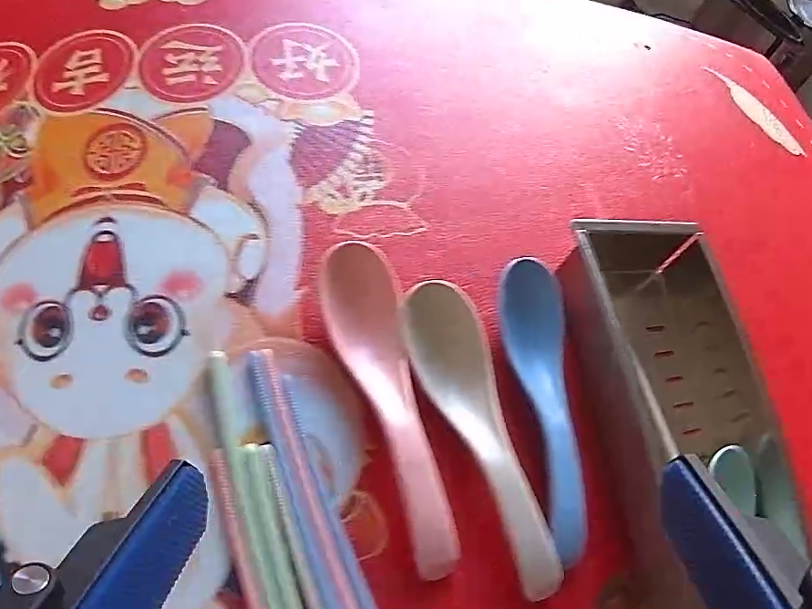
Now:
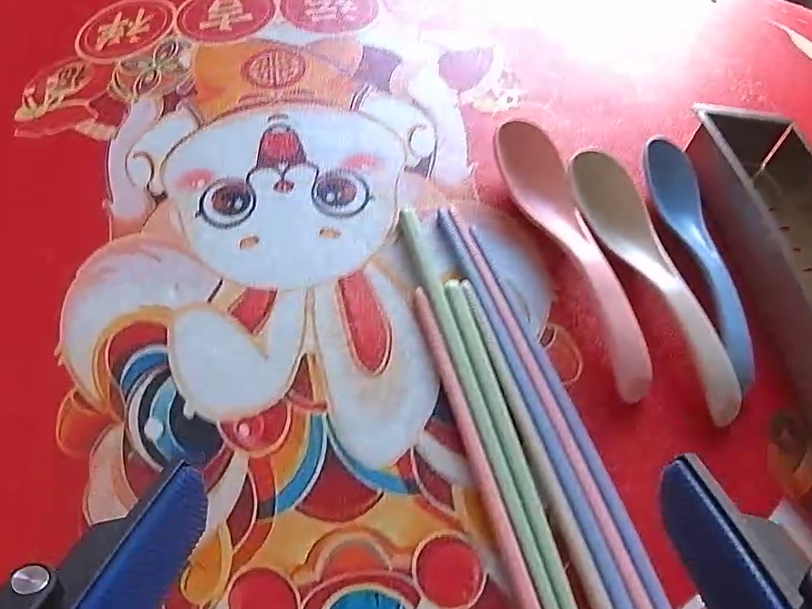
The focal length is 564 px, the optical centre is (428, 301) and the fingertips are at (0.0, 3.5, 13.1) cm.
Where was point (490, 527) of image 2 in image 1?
out of view
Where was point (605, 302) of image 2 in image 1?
[409, 476]
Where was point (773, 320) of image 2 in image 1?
[621, 476]
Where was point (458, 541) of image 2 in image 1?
out of view
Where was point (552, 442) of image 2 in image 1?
out of view
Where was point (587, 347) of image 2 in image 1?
[394, 517]
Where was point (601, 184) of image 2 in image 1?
[441, 320]
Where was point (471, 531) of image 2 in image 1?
out of view
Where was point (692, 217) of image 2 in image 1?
[545, 356]
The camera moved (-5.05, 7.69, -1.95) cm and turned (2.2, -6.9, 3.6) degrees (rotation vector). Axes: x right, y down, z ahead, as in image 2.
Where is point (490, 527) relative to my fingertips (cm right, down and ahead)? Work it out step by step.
Match in image 1: out of view, so can't triangulate
Depth ≈ 19.0 cm
Right of the camera ≈ 2.2 cm
Down from the camera ≈ 8.1 cm
From the fingertips = (right, down, depth) - fingertips = (2.2, 8.1, 19.0) - (0.0, 3.5, 13.1) = (2.2, 4.6, 5.9) cm
Between the fingers? no
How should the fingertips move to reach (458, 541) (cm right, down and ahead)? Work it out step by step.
Match in image 1: out of view, so can't triangulate
Depth ≈ 18.6 cm
Right of the camera ≈ 1.1 cm
Down from the camera ≈ 8.5 cm
From the fingertips = (right, down, depth) - fingertips = (1.1, 8.5, 18.6) - (0.0, 3.5, 13.1) = (1.1, 5.0, 5.5) cm
Between the fingers? no
